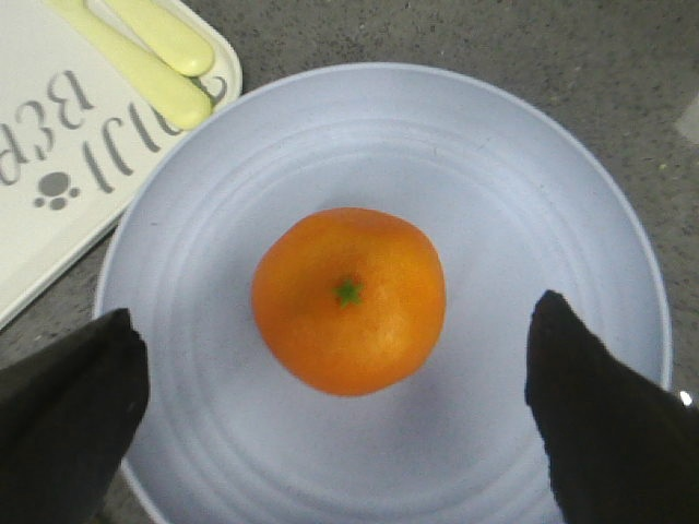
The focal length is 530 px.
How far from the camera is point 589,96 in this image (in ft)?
0.85

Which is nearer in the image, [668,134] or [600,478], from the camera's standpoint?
[600,478]

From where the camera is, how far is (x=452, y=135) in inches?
9.62

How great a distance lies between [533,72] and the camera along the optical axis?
0.26m

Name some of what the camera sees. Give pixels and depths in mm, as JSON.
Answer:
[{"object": "lavender-blue plate", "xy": [524, 176], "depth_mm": 238}]

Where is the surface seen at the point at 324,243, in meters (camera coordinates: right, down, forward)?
(-0.008, 0.002, 0.177)

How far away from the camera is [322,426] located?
21.7cm

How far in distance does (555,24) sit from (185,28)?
0.604 ft

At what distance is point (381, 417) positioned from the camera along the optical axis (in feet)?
0.71

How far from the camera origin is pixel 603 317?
22.1cm

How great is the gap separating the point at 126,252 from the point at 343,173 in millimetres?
99

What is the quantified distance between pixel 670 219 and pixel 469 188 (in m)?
0.09

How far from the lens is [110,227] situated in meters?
0.24

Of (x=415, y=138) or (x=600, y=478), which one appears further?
(x=415, y=138)

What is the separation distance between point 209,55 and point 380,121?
0.299 feet

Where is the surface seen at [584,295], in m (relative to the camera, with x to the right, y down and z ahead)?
(0.098, 0.024, 0.225)

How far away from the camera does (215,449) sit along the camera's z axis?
0.711ft

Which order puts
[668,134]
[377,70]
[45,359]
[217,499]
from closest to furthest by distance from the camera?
[45,359] → [217,499] → [377,70] → [668,134]
